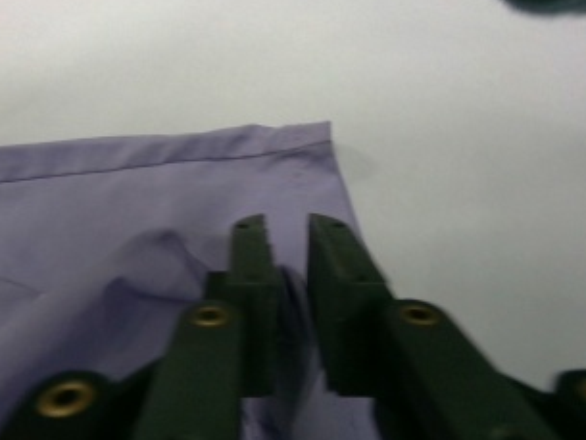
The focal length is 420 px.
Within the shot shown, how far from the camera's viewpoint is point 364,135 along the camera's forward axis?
21.7 cm

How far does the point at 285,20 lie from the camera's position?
280 millimetres

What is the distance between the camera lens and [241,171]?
0.180 meters

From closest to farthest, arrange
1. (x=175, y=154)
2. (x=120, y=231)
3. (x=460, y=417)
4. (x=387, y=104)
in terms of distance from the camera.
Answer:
(x=460, y=417)
(x=120, y=231)
(x=175, y=154)
(x=387, y=104)

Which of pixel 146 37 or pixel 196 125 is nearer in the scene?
pixel 196 125

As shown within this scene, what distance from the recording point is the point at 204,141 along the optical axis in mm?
187

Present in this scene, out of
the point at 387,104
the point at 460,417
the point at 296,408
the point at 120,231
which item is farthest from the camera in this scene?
the point at 387,104

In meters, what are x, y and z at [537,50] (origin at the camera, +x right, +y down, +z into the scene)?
(0.155, -0.108, 0.281)

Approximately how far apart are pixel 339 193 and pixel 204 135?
0.067 m

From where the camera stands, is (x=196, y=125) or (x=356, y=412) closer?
(x=356, y=412)

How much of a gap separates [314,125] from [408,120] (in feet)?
0.189

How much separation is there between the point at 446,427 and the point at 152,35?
0.269m

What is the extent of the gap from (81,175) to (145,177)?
0.028 meters

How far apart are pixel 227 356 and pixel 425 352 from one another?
0.029 m

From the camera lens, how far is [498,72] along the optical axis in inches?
10.39

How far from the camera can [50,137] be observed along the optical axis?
192mm

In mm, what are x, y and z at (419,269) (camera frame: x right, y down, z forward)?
(50, 20, 172)

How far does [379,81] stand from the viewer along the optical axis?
248mm

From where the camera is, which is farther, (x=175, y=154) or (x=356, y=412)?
(x=175, y=154)

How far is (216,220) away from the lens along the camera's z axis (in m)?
0.165

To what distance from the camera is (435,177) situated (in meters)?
0.205

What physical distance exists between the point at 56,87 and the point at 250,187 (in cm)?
13.2

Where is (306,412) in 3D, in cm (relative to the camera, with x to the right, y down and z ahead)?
(0.3, 4.7, 10.3)
